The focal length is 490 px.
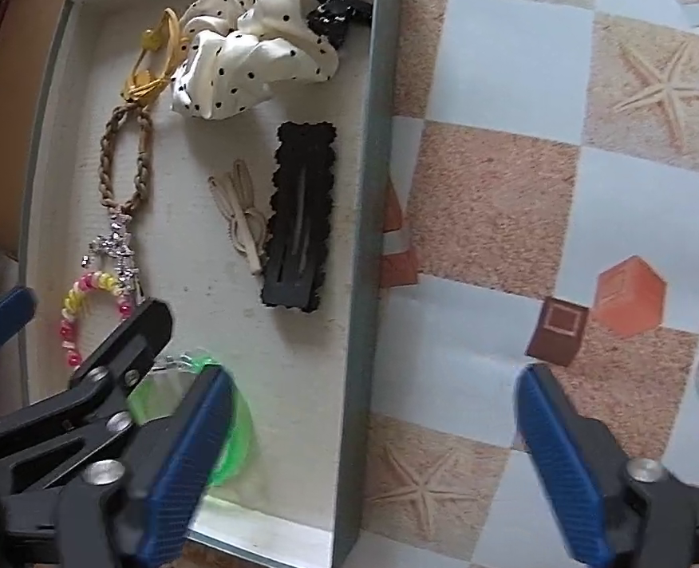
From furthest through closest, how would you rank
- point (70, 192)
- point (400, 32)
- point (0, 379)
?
1. point (0, 379)
2. point (70, 192)
3. point (400, 32)

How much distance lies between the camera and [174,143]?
0.778 feet

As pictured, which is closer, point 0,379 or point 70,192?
point 70,192

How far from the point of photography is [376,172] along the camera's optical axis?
0.619ft

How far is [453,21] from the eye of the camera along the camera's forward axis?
0.191 metres

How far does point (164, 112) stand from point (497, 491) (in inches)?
9.75

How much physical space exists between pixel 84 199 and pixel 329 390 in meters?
0.186

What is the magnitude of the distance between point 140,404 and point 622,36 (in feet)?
0.988

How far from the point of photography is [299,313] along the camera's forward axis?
21.7cm

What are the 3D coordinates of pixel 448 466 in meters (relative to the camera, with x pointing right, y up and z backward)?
(0.042, -0.080, -0.200)

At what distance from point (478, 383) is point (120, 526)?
0.155 meters

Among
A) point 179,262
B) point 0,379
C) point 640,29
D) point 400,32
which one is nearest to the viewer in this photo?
point 640,29

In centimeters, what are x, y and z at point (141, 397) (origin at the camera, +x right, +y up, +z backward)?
(-11.6, -6.4, -25.2)

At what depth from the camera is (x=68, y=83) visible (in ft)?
0.829

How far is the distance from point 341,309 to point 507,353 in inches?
2.83

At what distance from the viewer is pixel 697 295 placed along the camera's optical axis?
16.1 cm

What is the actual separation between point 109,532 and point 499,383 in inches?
6.34

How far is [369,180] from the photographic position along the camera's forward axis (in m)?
0.180

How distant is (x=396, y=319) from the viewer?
0.206 meters

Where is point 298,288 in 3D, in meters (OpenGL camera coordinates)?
(-0.022, -0.002, -0.205)

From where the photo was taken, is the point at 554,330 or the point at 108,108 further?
the point at 108,108

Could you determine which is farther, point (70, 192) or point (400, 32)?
point (70, 192)

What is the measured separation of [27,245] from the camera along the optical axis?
24.8 centimetres
